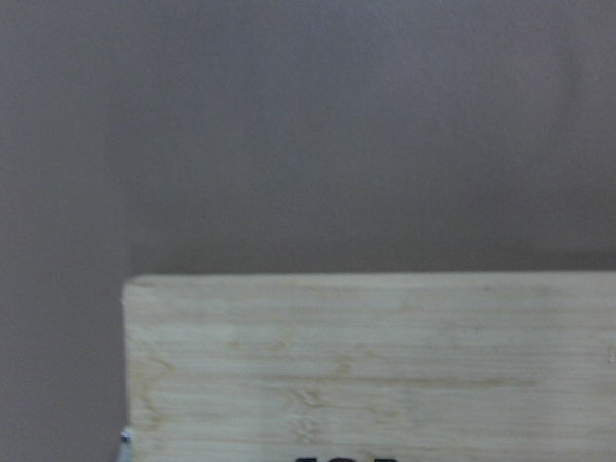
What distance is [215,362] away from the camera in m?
0.188

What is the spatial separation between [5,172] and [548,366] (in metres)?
0.243

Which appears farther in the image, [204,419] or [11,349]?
[11,349]

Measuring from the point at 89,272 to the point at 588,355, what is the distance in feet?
0.678

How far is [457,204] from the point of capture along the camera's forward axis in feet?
0.638

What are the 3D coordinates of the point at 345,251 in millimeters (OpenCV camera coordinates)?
(16, 9, 199)

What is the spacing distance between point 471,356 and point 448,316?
1.7 cm

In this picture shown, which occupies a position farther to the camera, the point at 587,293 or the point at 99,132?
the point at 99,132

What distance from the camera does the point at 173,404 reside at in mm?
190

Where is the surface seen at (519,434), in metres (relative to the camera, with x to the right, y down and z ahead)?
(0.080, 0.077, 0.178)

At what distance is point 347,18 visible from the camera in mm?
197

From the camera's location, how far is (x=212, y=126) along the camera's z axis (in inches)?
8.03

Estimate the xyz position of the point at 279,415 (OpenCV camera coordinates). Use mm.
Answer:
(-11, 73, 186)

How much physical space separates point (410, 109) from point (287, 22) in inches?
2.52

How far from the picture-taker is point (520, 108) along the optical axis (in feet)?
0.628

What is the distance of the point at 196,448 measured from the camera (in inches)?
7.46

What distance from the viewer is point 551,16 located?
18.9 centimetres

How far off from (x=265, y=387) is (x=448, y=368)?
71 millimetres

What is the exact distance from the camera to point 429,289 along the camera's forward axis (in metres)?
0.181

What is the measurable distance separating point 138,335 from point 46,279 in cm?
5.8
